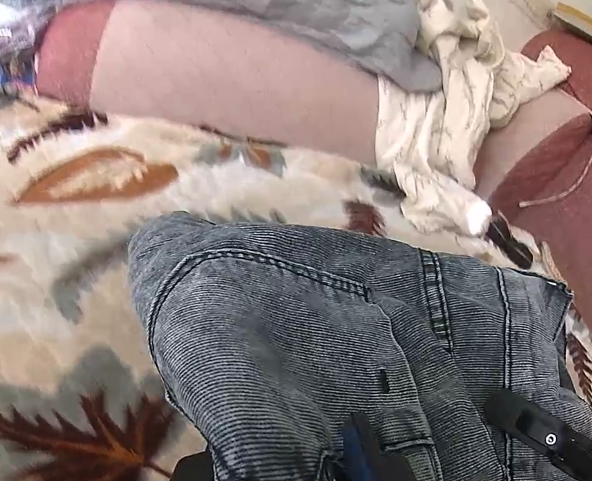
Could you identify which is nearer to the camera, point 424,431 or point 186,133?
point 424,431

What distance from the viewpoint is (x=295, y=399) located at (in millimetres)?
117

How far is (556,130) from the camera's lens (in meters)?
0.664

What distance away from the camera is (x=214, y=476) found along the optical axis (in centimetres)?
8.1

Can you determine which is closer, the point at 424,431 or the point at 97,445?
the point at 424,431

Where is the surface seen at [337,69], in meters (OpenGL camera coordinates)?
(0.062, 0.263, -0.539)

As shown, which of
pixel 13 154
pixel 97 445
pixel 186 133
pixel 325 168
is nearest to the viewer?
pixel 97 445

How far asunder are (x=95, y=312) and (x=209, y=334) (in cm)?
15.3

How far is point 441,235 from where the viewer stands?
1.762 feet

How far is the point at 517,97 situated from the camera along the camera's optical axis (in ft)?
2.257

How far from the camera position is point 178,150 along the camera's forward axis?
0.439 meters

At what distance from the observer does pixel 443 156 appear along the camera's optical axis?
0.600 meters

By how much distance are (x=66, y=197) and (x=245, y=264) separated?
24.5cm

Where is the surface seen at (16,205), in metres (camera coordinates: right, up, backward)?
(-0.248, 0.047, -0.277)

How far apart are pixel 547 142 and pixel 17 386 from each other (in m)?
0.920

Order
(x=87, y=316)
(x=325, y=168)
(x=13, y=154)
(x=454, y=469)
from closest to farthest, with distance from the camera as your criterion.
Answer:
(x=454, y=469) → (x=87, y=316) → (x=13, y=154) → (x=325, y=168)

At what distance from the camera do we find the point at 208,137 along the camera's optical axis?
48.8cm

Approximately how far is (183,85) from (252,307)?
43.1cm

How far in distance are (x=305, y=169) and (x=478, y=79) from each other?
0.368 metres

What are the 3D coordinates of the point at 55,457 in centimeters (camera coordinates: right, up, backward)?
(-12.9, -10.7, -14.7)

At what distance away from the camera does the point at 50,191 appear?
1.011ft

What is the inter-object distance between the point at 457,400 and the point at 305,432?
0.093 meters
